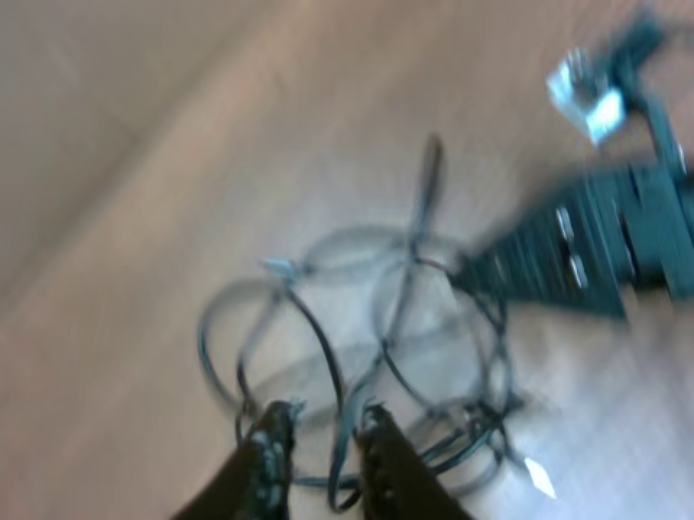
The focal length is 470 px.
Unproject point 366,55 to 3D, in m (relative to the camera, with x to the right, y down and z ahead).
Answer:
(0.018, -0.191, 0.439)

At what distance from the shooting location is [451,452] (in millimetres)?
342

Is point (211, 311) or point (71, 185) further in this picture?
point (71, 185)

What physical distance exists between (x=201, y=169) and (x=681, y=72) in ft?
1.376

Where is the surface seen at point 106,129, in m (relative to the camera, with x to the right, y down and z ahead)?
(-0.221, -0.120, 0.422)

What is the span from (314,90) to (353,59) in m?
0.047

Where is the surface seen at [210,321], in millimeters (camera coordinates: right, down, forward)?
(-116, 52, 393)

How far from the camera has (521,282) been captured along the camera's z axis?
0.723ft

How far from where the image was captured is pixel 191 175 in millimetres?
432

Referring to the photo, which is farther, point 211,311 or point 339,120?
point 339,120

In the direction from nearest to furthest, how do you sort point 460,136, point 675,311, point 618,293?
point 618,293, point 675,311, point 460,136

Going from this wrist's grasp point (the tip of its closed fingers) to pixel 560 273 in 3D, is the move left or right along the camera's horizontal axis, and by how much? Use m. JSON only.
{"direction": "right", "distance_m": 0.098}

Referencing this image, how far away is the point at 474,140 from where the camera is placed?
0.403 metres

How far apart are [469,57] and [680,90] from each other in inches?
6.78

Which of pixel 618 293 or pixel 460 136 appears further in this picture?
pixel 460 136

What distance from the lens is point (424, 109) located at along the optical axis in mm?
417

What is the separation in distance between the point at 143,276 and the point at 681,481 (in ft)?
1.436

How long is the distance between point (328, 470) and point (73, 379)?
0.235 m

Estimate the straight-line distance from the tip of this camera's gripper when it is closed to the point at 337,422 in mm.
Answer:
279

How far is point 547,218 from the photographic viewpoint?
0.209 meters

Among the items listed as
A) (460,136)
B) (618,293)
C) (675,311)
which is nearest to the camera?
(618,293)

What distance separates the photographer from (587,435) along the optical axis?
334 mm

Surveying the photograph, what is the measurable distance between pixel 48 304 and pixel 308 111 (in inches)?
11.68

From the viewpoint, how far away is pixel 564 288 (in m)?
0.209

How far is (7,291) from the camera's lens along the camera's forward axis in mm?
428

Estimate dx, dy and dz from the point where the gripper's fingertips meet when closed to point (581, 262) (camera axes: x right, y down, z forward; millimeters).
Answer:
(104, -33, 108)

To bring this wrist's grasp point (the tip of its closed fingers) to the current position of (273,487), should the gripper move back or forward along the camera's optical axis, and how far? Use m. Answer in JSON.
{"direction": "back", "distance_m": 0.026}
